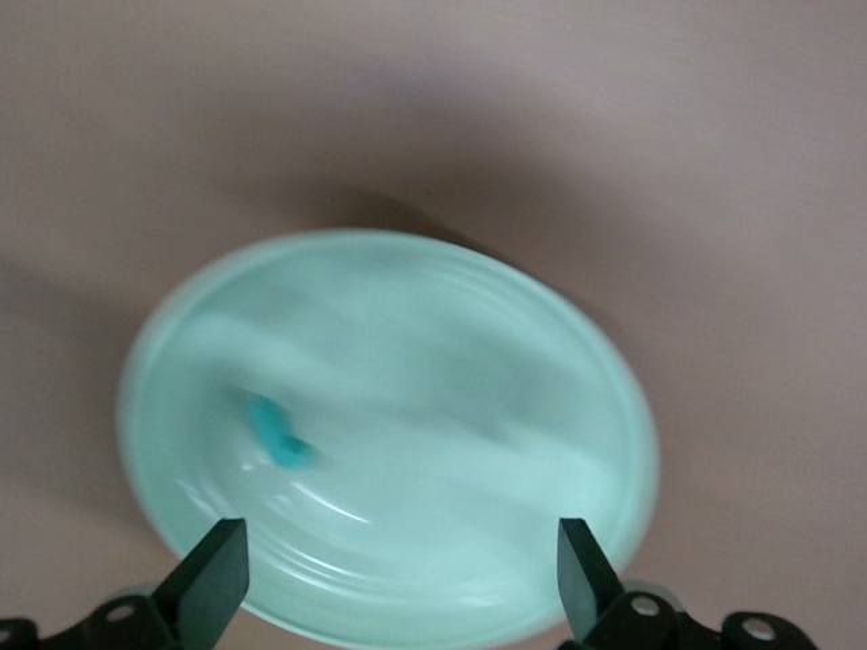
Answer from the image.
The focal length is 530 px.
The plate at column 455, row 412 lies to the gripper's right.
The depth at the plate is 21.0 cm.
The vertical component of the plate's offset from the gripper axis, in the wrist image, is 2.5 cm up.
